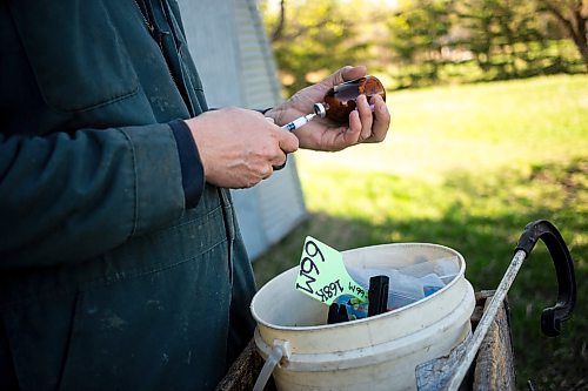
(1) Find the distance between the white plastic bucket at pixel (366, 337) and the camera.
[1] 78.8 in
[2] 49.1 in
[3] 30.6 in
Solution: 2
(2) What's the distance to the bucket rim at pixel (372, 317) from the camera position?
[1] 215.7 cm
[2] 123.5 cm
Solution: 2
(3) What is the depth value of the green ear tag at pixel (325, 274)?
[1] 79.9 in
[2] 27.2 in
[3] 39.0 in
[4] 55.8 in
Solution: 4
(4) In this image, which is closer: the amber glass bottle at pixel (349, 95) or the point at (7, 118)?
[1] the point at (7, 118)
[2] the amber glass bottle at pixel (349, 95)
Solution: 1
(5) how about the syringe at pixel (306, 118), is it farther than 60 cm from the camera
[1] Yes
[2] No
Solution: 1
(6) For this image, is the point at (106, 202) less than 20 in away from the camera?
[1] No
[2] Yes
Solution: 1
